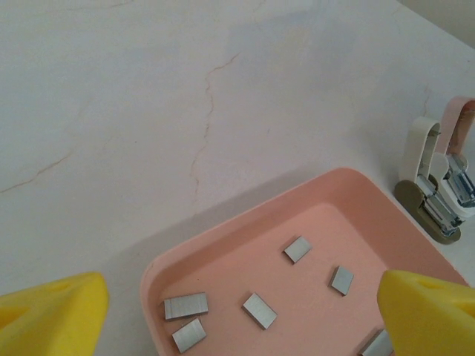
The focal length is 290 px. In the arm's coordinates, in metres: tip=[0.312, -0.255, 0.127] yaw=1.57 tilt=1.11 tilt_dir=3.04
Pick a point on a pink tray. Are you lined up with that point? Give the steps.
Pink tray: pixel (223, 245)
Where the gripper would land, going straight down: (209, 339)
Error right in the picture ≈ 0.005 m
Error up in the picture ≈ 0.055 m
Picture right, in the arm's axes = (cos(yaw), sin(yaw)) = (cos(1.57), sin(1.57)) = (0.001, 1.000)
Picture up, in the arm's axes = (-sin(yaw), cos(yaw)) = (-1.000, 0.001)
Move = error right × picture right + error up × picture up = 0.005 × (0.001, 1.000) + 0.055 × (-1.000, 0.001) = (-0.055, 0.005) m
Goal = tip + move = (0.312, -0.255) + (-0.055, 0.005) = (0.257, -0.250) m
Length of the move = √((-0.055)² + 0.005²) = 0.055 m
Lined up (within 0.02 m)? 0.055 ≥ 0.02, so no
